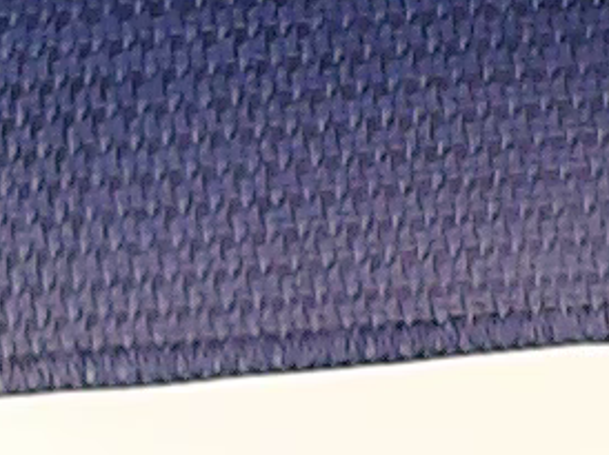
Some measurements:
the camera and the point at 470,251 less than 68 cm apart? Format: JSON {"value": true}
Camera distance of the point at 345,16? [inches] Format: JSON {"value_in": 14.4}
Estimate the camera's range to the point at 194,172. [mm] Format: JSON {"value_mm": 372}
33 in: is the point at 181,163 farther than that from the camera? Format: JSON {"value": false}
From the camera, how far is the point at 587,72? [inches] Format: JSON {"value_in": 14.3}
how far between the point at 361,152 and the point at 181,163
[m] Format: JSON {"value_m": 0.046}
